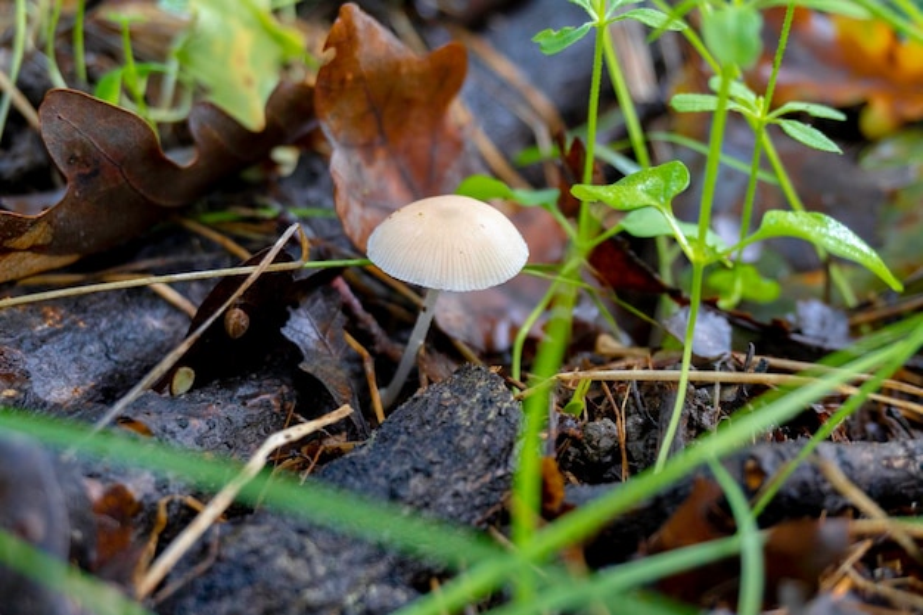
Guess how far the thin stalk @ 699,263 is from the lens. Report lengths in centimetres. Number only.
16.6
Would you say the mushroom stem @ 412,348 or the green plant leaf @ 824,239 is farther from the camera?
mushroom stem
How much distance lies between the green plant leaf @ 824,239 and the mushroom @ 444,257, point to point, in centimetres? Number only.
5.2
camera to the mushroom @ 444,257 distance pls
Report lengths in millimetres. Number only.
173
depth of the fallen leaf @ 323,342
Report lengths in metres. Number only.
0.188
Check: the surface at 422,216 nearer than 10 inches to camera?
Yep.
